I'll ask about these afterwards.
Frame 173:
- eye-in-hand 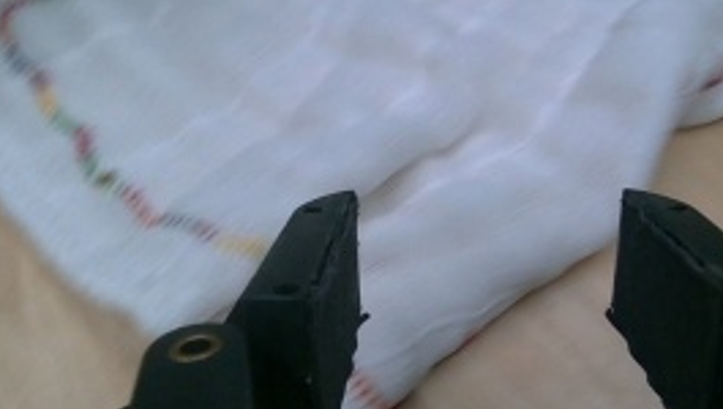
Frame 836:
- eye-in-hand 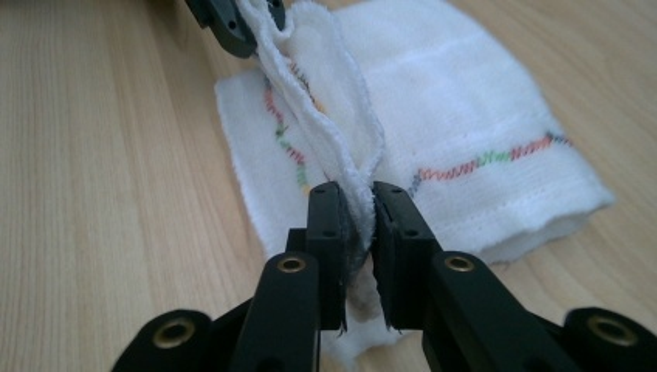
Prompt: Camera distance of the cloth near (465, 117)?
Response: 5.5 in

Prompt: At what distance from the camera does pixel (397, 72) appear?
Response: 6.0 in

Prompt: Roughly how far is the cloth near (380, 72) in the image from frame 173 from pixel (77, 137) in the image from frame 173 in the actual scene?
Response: 3.8 in

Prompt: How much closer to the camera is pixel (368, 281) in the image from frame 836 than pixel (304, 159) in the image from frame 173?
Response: 3.7 in

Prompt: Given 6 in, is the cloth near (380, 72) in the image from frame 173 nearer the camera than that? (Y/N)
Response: N

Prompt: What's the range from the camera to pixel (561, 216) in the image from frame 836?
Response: 5.0 in

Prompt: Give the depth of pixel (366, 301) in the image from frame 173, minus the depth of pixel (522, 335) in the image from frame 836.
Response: 4.6 in

